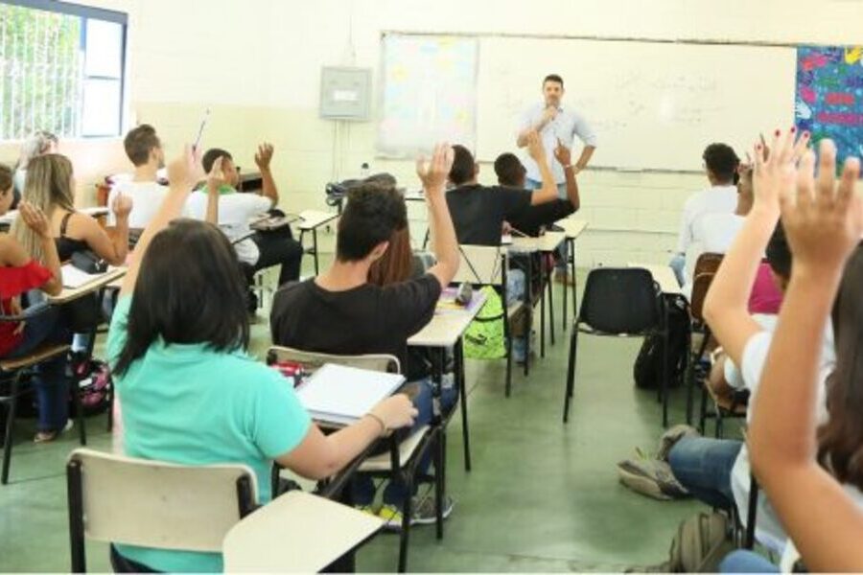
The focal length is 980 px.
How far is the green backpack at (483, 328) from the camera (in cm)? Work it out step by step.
Edges: (485, 286), (489, 360)
Physical span ≈ 36.1 cm
Span in pixels = √((489 − 485)² + (360 − 286)²) = 74 px
Distance from the camera = focal length × physical span / span in pixels = 980 × 36.1 / 74 = 478.1 cm
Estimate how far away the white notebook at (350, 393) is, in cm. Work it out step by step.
Edges: (296, 394), (404, 378)
Physical span ≈ 26.4 cm
Span in pixels = √((404 − 296)² + (394 − 378)²) = 109 px
Distance from the camera = focal length × physical span / span in pixels = 980 × 26.4 / 109 = 237.4 cm
